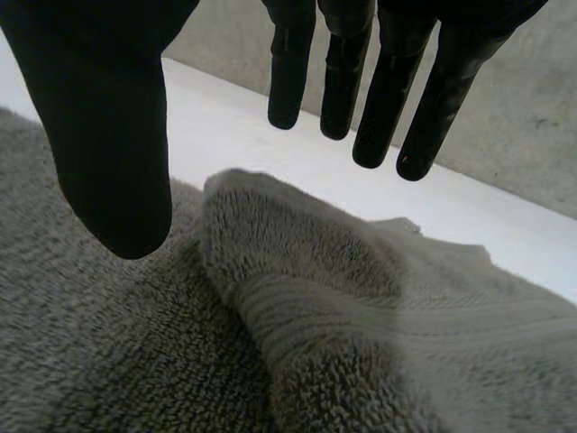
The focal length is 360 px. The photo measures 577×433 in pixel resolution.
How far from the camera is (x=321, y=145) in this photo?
0.457m

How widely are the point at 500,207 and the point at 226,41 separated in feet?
1.655

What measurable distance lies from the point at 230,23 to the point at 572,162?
56.5 centimetres

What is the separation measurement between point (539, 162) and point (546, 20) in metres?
0.186

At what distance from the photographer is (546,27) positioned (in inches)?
17.85

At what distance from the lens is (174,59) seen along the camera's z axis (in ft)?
2.134

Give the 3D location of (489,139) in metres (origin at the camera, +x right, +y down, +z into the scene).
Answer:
(0.301, -0.110, 0.521)

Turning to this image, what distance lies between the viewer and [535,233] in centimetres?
42.8

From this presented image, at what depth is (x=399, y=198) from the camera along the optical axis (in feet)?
1.328

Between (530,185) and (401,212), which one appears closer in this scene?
(401,212)

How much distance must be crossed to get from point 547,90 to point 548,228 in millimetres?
188

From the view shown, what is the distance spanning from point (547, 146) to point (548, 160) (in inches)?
0.78

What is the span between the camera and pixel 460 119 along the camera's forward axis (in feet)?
1.722

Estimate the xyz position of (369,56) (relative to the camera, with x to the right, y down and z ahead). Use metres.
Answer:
(0.127, -0.239, 0.537)

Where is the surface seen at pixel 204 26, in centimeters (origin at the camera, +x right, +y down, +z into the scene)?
(-14.1, -32.5, 61.4)

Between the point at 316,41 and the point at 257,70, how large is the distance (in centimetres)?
11.3

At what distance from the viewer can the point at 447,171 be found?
1.749 feet

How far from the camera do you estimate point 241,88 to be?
0.581 m

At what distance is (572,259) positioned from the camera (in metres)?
0.390

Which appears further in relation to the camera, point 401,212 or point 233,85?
point 233,85
